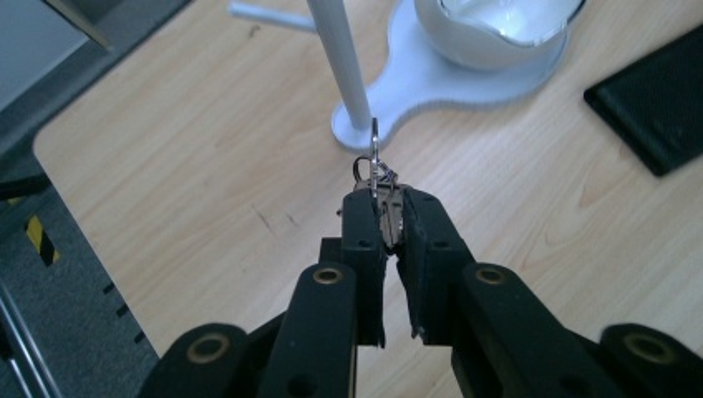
Operator: Of the two, pixel (582,20) and the point located at (340,57), which one is farther back?
Robot: It would be pixel (582,20).
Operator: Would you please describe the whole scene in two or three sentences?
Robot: A black gripper reaches over a light wood-grain tabletop, holding some small metal items that look like keys on a ring. Beyond it stands a white object with an upright rod and a smooth base, with a rounded white bowl-like item beside the rod, and a flat black rectangular item lies to the right. Grey carpet with a yellow and black striped marking is visible past the table's edge on the left.
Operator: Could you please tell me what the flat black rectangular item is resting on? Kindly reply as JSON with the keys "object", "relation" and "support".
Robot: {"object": "flat black rectangular item", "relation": "on", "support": "wooden table"}
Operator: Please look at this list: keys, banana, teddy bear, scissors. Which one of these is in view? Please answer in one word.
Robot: Keys
Operator: I want to know how far pixel (582,20) is from the point located at (340,57). [metres] No need to be exact.
Robot: It's about 0.26 meters.
